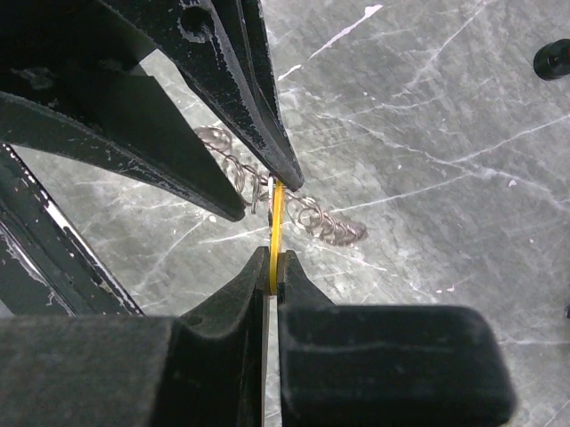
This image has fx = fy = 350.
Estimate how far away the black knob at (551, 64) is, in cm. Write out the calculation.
Actual size ~ 4.0 cm
Edges: (551, 43), (551, 80)
Apparent size = 80 - 43 = 37 px
Depth = focal length * actual size / apparent size = 350 * 4.0 / 37 = 37.8 cm
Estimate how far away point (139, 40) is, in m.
0.13
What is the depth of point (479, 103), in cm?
40.7
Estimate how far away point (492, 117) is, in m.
0.41
